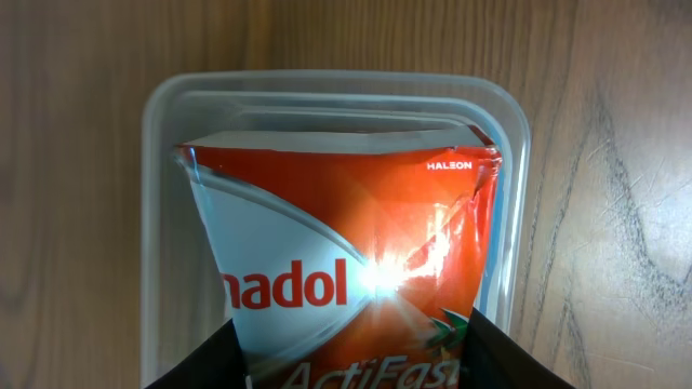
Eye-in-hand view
[request] From the surface at x=508, y=126, how far is the surface at x=533, y=93, in m? Answer in JSON.
[reply] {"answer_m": 0.021}
[request] Looking at this photo, what's the depth of the surface at x=584, y=359, in m? Answer in JSON.
[reply] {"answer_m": 0.188}
[request] Estimate depth: the surface at x=533, y=93. Report lengths in m. Answer in JSON.
[reply] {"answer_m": 0.184}
